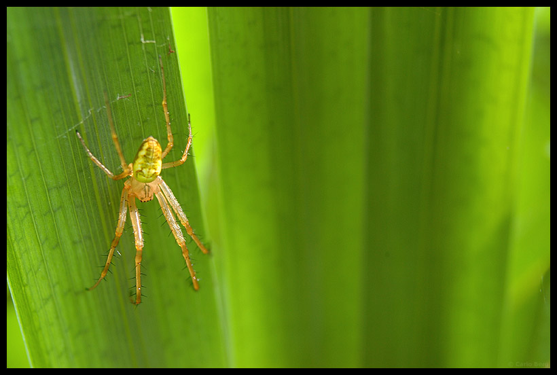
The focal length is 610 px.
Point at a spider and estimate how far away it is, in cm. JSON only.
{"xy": [145, 191], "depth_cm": 6.4}
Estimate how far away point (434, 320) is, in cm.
6.9
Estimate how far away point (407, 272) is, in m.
0.068
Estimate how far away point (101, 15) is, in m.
0.050
